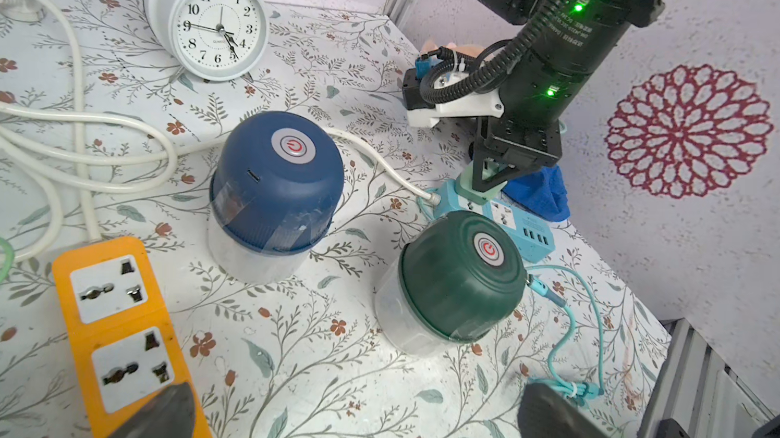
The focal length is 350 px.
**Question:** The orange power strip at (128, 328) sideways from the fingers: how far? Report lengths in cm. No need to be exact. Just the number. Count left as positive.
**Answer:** +14

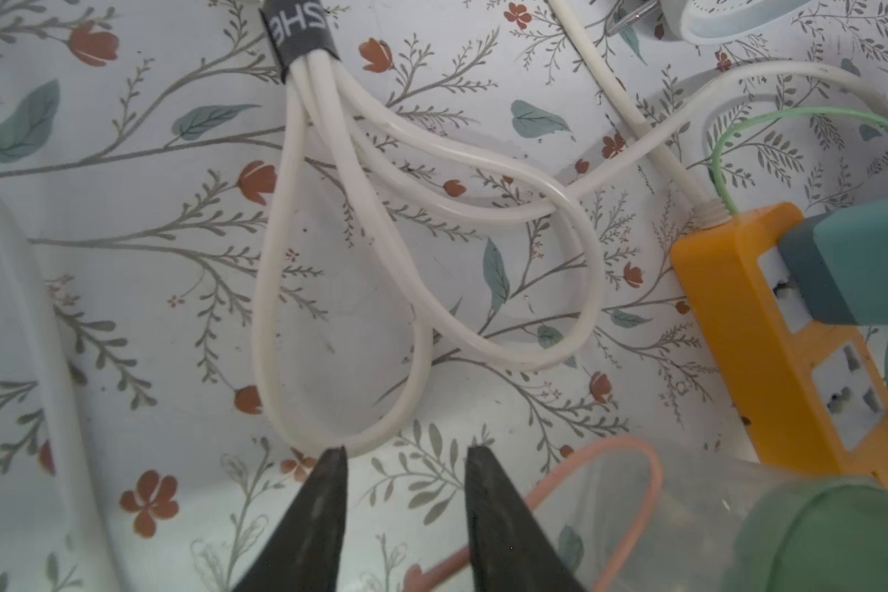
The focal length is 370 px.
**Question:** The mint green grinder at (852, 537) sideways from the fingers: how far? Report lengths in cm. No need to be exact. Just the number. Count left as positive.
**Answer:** -13

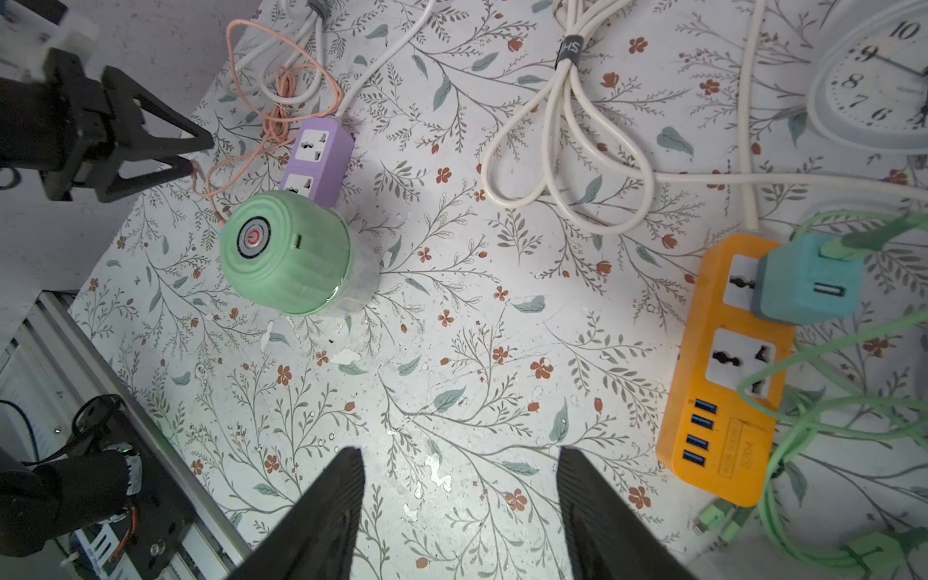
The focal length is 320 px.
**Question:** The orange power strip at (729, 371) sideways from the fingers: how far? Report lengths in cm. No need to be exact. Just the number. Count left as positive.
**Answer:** -17

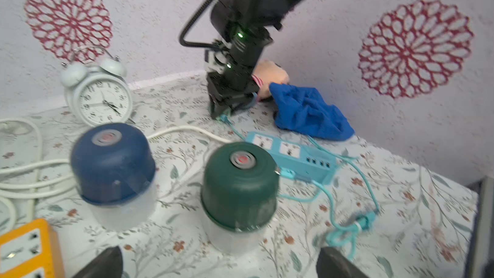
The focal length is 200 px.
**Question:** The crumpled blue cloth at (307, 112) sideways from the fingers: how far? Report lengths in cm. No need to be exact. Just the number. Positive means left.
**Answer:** -18

